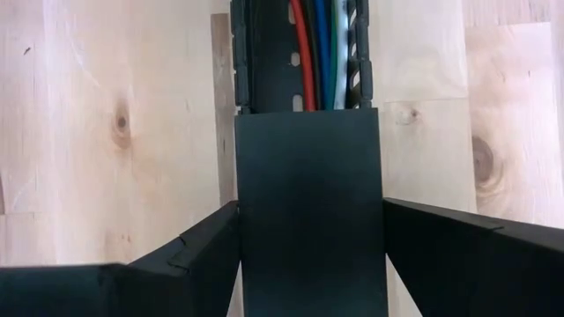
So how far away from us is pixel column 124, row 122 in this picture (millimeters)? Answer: 151 mm
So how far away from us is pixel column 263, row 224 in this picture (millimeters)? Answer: 100 mm
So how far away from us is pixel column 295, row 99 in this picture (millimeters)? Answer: 142 mm
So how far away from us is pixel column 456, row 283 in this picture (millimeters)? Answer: 69 mm
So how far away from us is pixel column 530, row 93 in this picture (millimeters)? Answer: 146 mm
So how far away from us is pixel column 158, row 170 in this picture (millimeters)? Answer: 150 mm
